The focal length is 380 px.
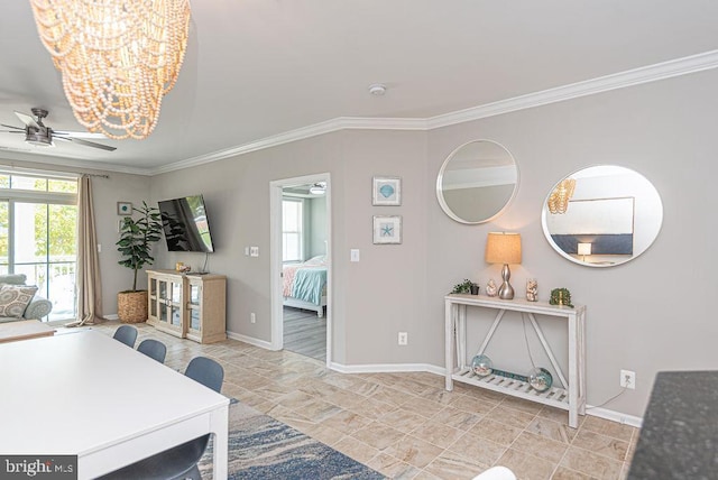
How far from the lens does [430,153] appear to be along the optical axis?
367cm

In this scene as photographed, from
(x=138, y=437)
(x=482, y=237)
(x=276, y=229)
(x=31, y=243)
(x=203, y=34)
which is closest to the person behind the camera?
(x=138, y=437)

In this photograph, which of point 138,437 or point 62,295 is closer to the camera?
point 138,437

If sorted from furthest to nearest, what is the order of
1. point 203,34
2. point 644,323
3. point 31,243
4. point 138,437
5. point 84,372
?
point 31,243 > point 644,323 > point 203,34 > point 84,372 > point 138,437

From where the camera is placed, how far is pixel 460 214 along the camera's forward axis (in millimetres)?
3480

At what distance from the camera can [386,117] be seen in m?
3.59

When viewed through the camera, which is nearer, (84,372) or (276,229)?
(84,372)

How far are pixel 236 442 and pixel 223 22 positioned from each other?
8.10ft

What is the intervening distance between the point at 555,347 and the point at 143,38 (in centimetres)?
319

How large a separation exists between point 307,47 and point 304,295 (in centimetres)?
444

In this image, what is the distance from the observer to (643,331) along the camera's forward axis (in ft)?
8.61

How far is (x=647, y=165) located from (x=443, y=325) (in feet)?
6.62

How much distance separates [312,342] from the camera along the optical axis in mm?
4727

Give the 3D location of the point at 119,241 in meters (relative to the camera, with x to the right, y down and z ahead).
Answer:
(-3.71, 0.03, 5.95)

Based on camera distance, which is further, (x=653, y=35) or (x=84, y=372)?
(x=653, y=35)

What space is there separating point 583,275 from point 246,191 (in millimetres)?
3725

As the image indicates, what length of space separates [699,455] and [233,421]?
2.79m

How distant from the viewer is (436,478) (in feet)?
6.80

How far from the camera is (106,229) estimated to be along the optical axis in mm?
5977

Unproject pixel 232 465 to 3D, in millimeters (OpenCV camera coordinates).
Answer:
(-712, 1276, 2166)

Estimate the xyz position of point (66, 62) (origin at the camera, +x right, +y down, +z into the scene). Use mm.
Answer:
(-1010, -614, 1326)

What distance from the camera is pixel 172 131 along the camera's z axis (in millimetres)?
4133

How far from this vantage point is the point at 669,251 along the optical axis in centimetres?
254
